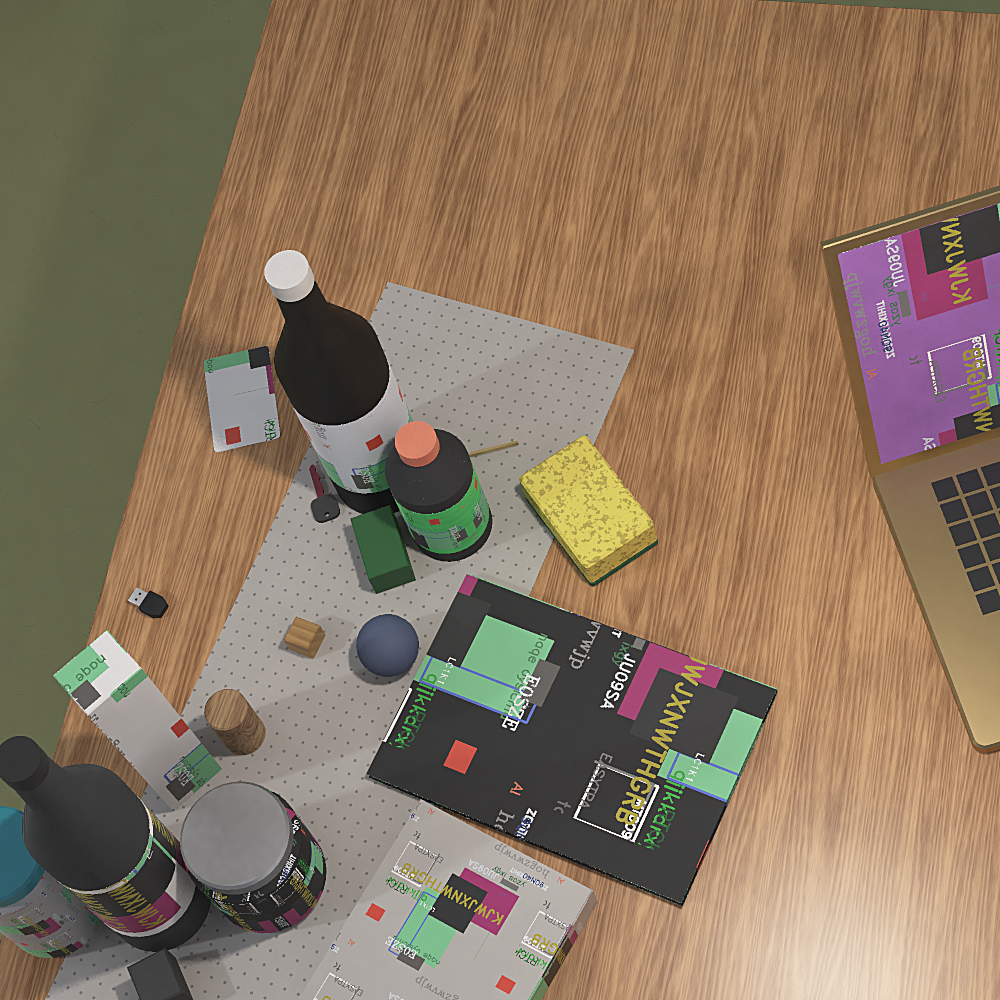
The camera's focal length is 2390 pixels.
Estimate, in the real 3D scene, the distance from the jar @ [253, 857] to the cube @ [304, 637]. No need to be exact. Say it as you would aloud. Twenty-one centimetres.
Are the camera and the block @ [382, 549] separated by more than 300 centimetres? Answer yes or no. No.
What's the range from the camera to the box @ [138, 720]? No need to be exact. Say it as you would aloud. One hundred sixty-three centimetres.
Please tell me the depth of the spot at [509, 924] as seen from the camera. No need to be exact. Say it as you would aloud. One hundred sixty-five centimetres.
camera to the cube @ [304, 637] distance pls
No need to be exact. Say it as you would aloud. One hundred seventy-eight centimetres.
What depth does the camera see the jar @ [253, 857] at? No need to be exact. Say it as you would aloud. One hundred sixty-two centimetres.
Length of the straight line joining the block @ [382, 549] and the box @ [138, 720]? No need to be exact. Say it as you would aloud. Twenty-five centimetres.
